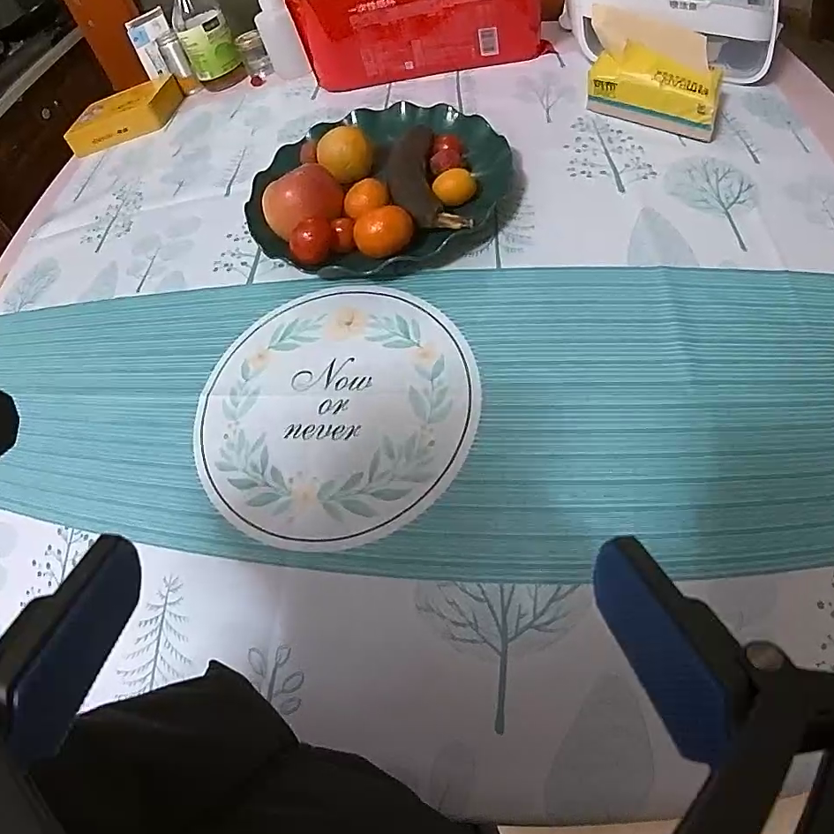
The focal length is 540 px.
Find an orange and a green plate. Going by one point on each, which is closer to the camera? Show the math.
Orange: pixel (387, 226), depth ≈ 38.8 cm
Green plate: pixel (485, 150), depth ≈ 45.0 cm
Depths: 38.8 < 45.0
Answer: orange
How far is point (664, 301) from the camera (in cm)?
34.2
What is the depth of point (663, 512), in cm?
27.1
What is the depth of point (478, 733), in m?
0.235
